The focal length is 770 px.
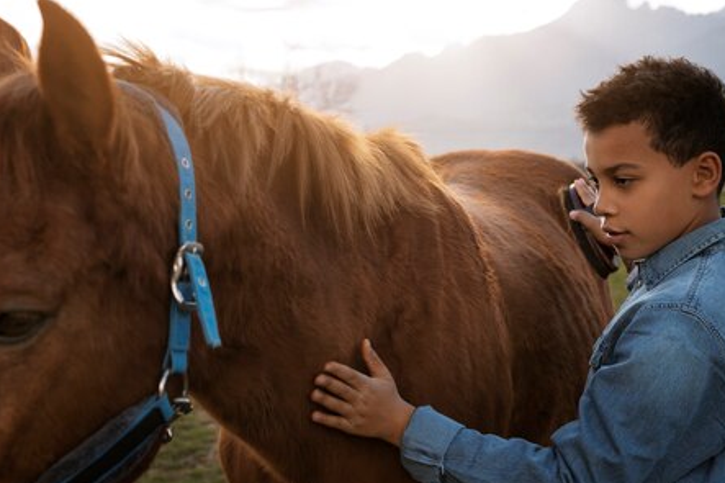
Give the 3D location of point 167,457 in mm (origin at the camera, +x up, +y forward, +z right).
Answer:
(-1750, 6150, -1579)

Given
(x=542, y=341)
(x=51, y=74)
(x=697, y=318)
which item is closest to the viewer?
(x=51, y=74)

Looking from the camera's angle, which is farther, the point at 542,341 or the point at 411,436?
the point at 542,341

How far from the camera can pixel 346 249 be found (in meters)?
2.08

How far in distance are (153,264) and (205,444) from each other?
5133 millimetres

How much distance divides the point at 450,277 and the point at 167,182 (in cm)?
100

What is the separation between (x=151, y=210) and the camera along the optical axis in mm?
1613

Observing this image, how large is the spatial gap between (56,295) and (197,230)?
0.34 m

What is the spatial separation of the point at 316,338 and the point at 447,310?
0.49m

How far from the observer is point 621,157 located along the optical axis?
199 centimetres

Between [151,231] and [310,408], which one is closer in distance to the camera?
[151,231]

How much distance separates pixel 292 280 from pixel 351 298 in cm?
21

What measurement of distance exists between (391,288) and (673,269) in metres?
0.73

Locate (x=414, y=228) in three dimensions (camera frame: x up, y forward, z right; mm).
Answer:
(39, 2299, 154)

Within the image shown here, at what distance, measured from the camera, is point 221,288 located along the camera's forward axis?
1.79 meters

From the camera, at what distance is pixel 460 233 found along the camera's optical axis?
2.51m

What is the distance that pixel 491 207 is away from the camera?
353cm

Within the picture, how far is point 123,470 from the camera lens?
1694mm

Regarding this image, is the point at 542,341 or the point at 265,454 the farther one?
the point at 542,341

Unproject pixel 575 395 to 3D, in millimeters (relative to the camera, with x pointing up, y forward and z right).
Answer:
(-629, 3209, 867)

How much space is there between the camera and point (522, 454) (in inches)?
76.2

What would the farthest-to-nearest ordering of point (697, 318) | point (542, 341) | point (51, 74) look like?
point (542, 341) → point (697, 318) → point (51, 74)

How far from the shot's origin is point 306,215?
6.61 feet
